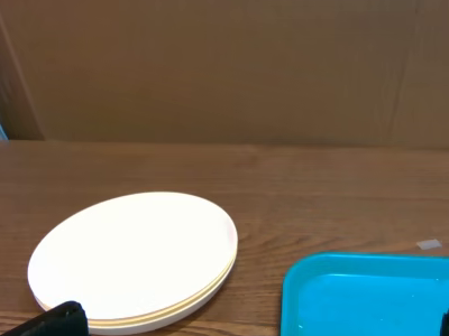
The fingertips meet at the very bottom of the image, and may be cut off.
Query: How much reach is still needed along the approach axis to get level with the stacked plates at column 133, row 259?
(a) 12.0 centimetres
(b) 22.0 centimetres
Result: (b)
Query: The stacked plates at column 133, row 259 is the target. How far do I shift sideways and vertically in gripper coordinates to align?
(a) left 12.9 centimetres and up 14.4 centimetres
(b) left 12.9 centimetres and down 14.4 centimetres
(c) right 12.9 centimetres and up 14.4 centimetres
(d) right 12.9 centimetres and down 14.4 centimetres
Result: (b)
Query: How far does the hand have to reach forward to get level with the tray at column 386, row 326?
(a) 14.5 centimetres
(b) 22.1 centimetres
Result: (a)
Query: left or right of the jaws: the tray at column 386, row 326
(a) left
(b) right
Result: (b)
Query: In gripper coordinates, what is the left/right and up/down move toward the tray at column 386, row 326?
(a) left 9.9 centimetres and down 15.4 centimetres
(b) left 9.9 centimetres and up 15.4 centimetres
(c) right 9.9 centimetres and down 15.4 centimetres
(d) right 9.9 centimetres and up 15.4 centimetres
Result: (c)
